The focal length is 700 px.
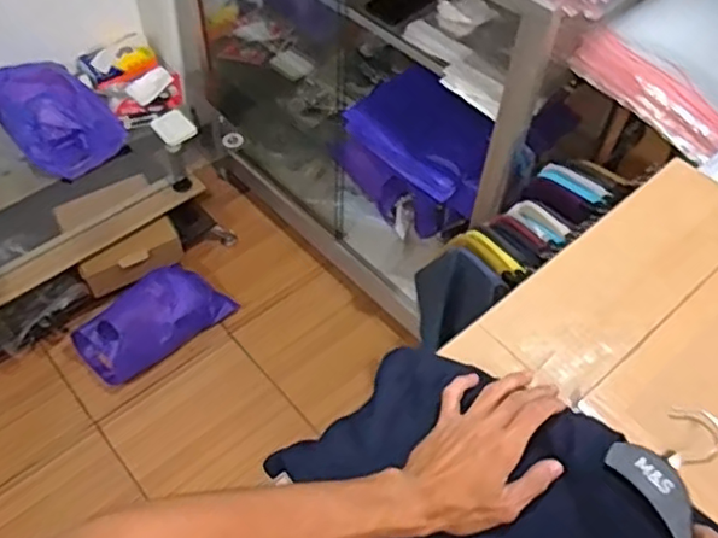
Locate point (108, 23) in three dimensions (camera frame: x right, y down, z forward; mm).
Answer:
(-643, -627, 1784)

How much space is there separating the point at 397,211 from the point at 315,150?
522 millimetres

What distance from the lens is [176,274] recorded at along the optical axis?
1.812 meters

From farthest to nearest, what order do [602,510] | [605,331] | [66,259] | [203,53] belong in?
1. [203,53]
2. [66,259]
3. [605,331]
4. [602,510]

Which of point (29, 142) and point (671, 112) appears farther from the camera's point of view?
point (29, 142)

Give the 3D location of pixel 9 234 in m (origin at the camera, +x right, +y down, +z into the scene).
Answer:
(-0.896, -0.087, 1.771)

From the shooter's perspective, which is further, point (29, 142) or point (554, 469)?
point (29, 142)

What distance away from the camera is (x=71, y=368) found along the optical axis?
1.731m

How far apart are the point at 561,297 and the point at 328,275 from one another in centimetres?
123.2

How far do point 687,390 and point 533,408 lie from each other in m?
0.177

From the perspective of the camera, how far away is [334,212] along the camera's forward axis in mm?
1895

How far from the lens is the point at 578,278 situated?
2.460 feet

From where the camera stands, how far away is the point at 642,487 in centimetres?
60.8

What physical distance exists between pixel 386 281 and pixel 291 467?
1240 mm

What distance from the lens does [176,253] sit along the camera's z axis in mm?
1807

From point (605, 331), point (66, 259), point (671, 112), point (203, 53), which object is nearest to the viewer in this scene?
point (605, 331)

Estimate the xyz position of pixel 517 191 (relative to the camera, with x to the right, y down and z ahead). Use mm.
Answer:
(294, -145, 1328)

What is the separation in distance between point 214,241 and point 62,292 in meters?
0.458

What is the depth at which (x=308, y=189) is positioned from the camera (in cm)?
196.4

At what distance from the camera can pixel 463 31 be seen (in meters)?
1.343

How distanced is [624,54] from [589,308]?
0.525 meters

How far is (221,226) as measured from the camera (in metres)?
1.996
